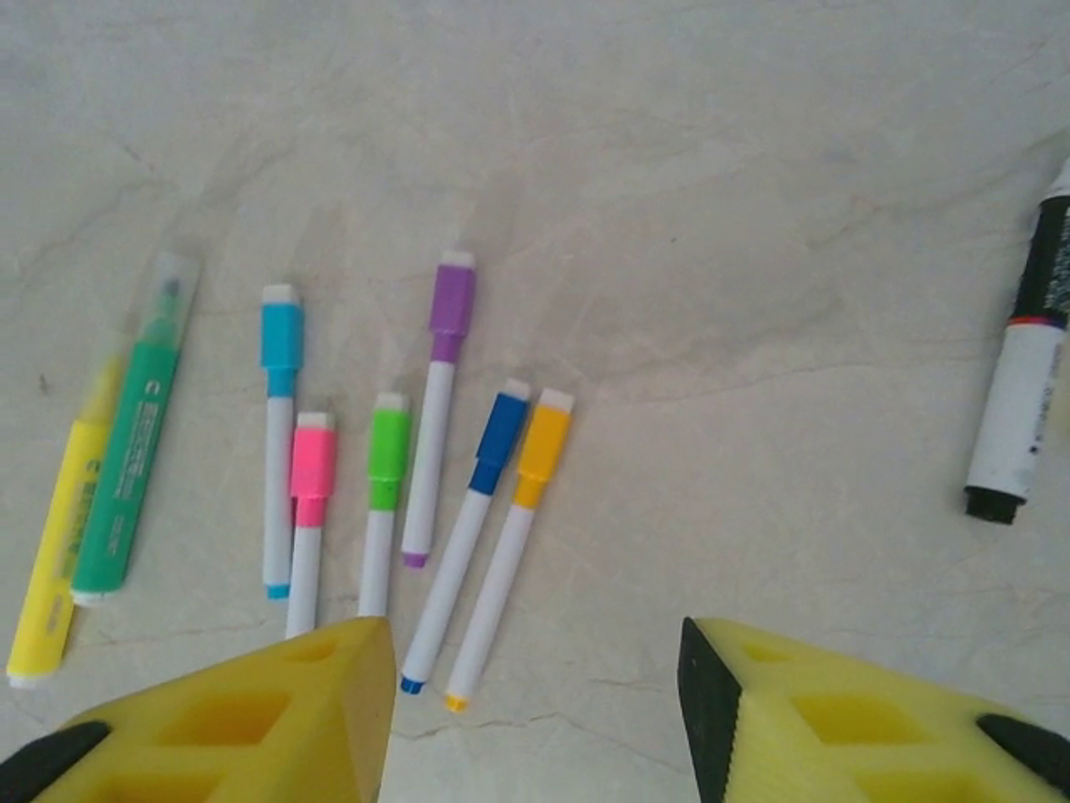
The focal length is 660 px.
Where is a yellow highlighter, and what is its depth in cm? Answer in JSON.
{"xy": [50, 554], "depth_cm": 23.8}
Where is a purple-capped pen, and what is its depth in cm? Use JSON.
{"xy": [432, 420], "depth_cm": 23.1}
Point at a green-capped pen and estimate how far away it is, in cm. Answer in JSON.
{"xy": [382, 504], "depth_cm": 23.0}
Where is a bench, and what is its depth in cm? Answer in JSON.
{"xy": [753, 201], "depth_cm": 23.5}
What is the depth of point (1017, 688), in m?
0.21
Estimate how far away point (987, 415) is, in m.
0.21
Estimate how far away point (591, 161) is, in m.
0.24
